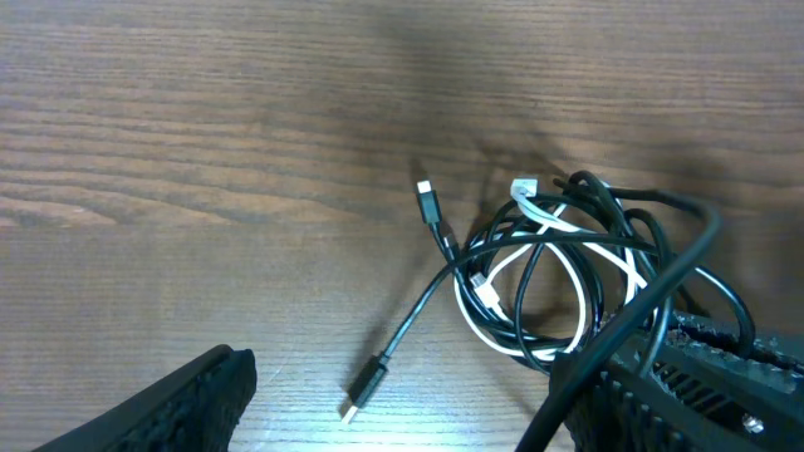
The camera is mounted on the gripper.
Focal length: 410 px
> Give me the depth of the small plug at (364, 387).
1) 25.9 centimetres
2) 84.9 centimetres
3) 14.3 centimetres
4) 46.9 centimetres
1
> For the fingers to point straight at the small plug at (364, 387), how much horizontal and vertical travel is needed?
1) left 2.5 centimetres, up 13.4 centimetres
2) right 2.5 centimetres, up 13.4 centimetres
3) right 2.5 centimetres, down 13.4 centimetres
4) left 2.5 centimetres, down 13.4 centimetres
4
